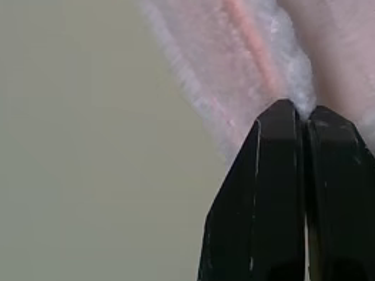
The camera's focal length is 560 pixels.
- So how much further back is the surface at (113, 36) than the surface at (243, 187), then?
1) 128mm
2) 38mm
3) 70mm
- 3
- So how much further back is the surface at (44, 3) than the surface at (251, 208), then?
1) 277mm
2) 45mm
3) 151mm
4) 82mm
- 4
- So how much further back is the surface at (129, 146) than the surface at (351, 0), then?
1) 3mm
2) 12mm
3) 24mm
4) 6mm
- 3
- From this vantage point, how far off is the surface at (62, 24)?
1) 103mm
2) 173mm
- 2
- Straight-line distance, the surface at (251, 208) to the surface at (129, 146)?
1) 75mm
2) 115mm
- 1
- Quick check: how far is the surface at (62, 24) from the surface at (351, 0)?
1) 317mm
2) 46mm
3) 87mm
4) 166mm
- 3
